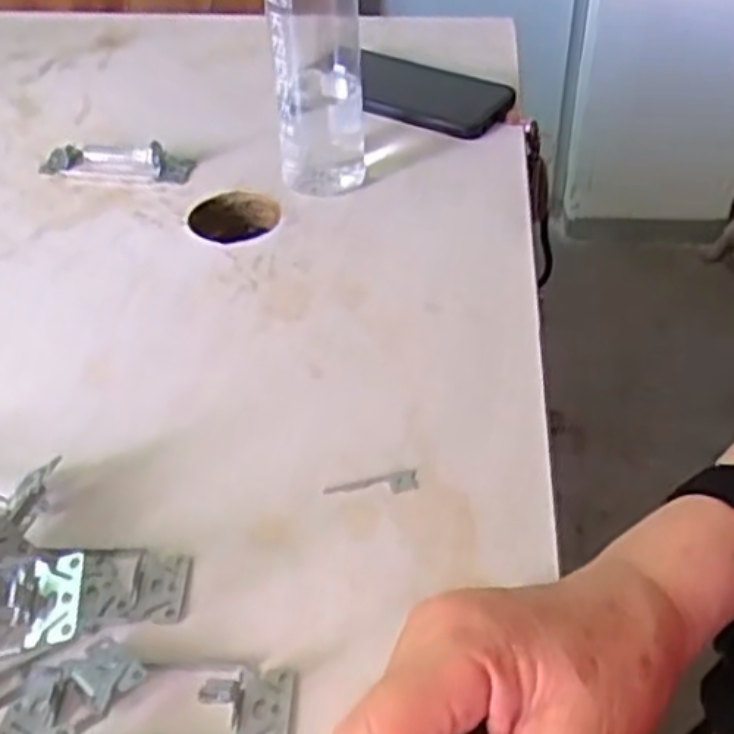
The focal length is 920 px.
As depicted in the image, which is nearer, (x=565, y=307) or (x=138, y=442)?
(x=138, y=442)

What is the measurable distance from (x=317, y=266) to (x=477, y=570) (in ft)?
0.759

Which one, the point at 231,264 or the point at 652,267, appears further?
the point at 652,267

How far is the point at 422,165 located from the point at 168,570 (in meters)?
0.351

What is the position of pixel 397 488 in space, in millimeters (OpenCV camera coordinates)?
(14, 56, 421)

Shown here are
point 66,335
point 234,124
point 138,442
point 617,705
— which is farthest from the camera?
point 234,124

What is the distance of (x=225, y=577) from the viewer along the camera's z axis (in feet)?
1.287

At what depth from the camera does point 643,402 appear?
1548 millimetres

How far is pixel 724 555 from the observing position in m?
0.320

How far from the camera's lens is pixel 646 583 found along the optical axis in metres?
0.312

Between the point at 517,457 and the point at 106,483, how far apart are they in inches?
7.55

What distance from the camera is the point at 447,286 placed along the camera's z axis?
52.7cm

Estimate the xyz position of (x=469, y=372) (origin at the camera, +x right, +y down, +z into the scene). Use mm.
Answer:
(53, 3, 477)

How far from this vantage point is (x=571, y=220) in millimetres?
1702

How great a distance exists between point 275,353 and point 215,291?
0.070 metres

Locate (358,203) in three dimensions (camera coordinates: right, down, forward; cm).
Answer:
(-0.5, -10.7, 59.8)

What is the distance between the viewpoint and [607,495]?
1398 mm

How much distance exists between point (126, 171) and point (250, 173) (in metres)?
0.085

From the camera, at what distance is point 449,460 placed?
433 millimetres

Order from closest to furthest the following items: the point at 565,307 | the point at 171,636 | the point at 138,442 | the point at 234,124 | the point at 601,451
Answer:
the point at 171,636 < the point at 138,442 < the point at 234,124 < the point at 601,451 < the point at 565,307

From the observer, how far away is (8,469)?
44.3 cm

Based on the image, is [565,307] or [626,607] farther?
[565,307]

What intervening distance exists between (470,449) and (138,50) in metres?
0.530
